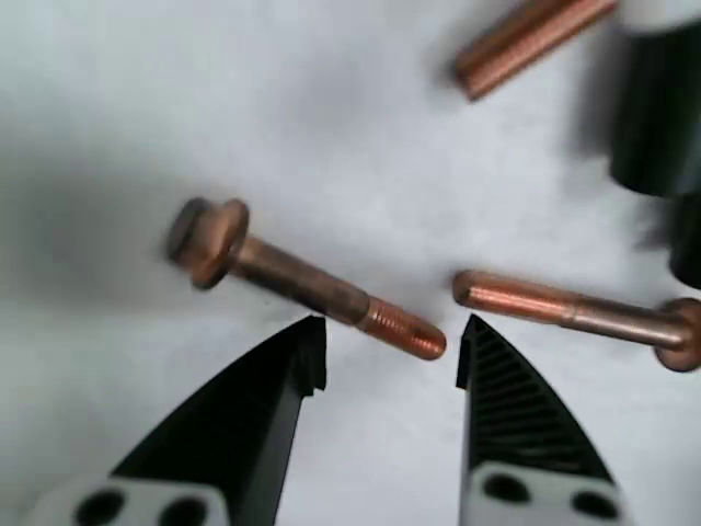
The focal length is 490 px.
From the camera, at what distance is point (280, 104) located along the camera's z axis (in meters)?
0.099

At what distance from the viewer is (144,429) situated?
157 mm

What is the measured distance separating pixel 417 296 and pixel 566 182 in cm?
4.7

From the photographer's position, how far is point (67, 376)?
140mm

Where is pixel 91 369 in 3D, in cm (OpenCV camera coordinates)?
(-7.3, 3.0, 13.9)

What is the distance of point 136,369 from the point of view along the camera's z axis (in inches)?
5.57

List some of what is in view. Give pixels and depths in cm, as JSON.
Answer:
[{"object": "flanged bolt", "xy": [296, 274], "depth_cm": 12.0}]

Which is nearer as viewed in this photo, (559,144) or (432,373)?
(559,144)

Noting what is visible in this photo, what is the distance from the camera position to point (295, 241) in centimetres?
12.0

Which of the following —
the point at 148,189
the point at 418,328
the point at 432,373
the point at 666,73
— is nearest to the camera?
the point at 666,73

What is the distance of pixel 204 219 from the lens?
0.356 feet

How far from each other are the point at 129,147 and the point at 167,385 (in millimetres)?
75

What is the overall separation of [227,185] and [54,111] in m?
0.035

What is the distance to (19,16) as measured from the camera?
8.5 centimetres

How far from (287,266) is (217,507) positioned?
59 mm

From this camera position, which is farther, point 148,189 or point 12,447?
point 12,447

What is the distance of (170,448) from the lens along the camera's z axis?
0.087m

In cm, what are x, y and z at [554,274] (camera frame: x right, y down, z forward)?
(5.6, 0.3, 13.5)
